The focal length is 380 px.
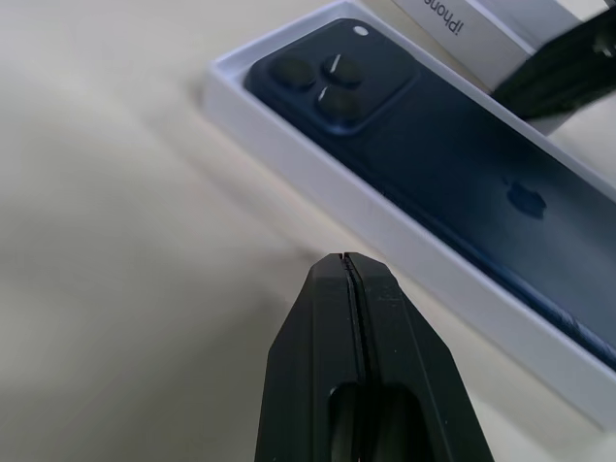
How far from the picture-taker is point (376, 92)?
0.13 m

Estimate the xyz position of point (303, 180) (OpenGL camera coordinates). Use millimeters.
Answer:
(-1, 15, -113)

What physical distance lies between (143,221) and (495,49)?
0.18 m

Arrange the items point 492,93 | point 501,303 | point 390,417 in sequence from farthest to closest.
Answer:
point 492,93
point 501,303
point 390,417

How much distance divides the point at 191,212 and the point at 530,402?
0.348 feet

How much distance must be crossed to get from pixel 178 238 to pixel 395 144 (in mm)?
69

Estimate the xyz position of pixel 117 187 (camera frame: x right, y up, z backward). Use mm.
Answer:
(-49, 11, -100)

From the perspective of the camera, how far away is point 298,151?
0.352 feet

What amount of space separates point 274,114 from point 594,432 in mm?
124

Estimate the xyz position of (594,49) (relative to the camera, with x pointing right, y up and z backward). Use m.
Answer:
(0.109, 0.069, -0.145)

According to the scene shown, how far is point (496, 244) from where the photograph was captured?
10.8 cm

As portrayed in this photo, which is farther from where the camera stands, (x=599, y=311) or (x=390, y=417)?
(x=599, y=311)

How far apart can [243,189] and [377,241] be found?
0.136 ft

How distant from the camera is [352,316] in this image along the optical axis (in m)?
0.07

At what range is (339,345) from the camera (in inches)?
2.38

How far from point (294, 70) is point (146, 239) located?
0.220ft

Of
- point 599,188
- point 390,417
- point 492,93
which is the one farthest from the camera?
point 492,93

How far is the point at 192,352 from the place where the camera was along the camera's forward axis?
0.274 ft

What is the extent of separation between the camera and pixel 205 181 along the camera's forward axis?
0.360ft

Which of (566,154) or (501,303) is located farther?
(566,154)

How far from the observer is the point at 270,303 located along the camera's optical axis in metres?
0.10

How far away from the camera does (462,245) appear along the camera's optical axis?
0.10 m
